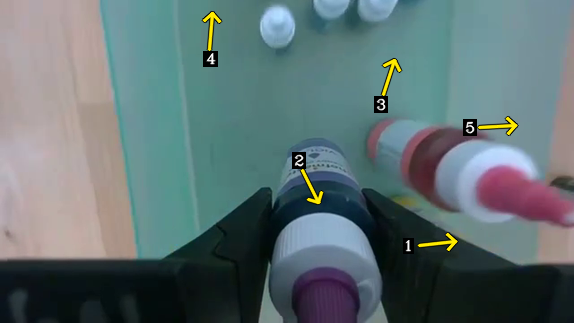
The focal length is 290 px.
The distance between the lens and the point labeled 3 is 18 centimetres.
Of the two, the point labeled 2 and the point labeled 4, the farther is the point labeled 4.
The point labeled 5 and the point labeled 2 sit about 18 centimetres from each other.
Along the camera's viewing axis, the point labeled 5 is 19 centimetres out.
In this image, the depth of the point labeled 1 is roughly 7 centimetres.
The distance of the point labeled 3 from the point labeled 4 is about 12 centimetres.
